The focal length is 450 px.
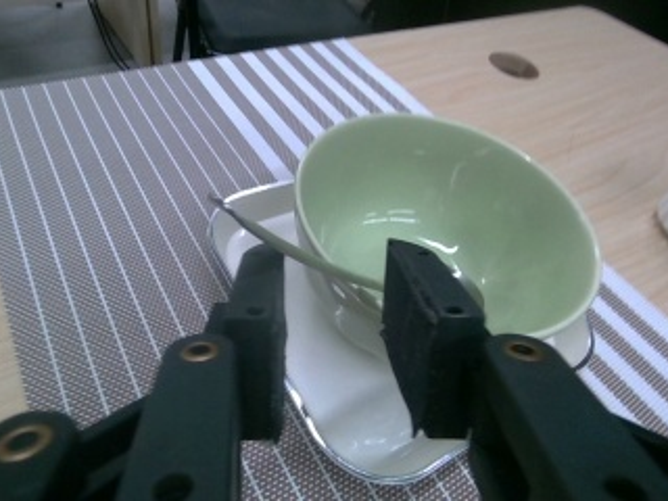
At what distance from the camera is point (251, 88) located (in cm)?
33.2

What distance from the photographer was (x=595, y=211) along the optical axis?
32.0cm

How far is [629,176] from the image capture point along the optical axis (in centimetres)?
35.8

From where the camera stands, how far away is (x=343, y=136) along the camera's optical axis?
0.203 m

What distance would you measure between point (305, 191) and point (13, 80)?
4.985 feet

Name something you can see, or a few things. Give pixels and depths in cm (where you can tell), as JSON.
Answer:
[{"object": "spoon handle", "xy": [287, 245]}, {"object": "bowl", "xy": [476, 199], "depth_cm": 23.2}]

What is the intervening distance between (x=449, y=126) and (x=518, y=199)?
0.047 meters

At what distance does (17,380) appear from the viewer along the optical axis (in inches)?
6.57

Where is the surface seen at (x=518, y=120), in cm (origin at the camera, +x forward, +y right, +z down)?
(38.0, 14.8, -10.6)

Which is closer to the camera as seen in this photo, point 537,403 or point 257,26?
point 537,403

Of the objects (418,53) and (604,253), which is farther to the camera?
(418,53)

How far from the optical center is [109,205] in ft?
0.763

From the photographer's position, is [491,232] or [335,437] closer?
[335,437]

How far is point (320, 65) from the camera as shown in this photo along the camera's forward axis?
0.373 meters

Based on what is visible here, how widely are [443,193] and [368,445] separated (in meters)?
0.128

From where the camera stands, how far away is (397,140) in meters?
0.222

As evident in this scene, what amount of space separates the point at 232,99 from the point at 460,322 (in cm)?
28.5

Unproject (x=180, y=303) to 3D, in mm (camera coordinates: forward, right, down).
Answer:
(205, -72, 25)
